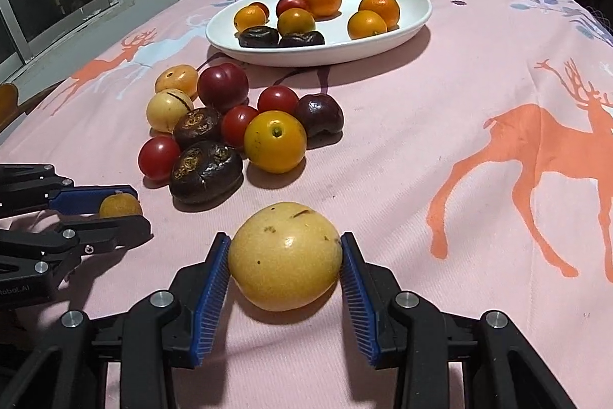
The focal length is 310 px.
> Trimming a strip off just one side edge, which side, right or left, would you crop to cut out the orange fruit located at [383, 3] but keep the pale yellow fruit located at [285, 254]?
right
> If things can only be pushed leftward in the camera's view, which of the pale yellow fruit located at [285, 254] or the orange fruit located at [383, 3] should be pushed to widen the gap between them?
the pale yellow fruit
